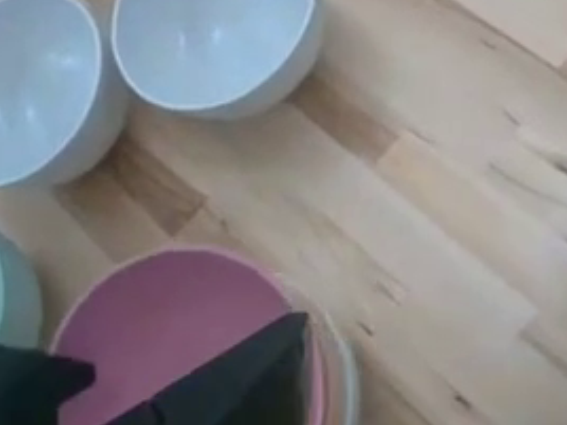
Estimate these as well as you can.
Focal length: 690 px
Question: The spot at (453,41) nearer to the lens than the spot at (138,98)?
Answer: yep

Question: The spot at (72,56) nearer to the lens than the spot at (411,134)?
Answer: nope

Question: The spot at (121,56) nearer to the lens than the spot at (561,394)?
Answer: nope

Question: More than 10 inches between the camera and the spot at (231,132)?
Answer: yep

Question: How far is the spot at (231,132) from the spot at (561,394)? Answer in a sentence.
Answer: The segment joining the spot at (231,132) and the spot at (561,394) has a length of 11.7 inches.

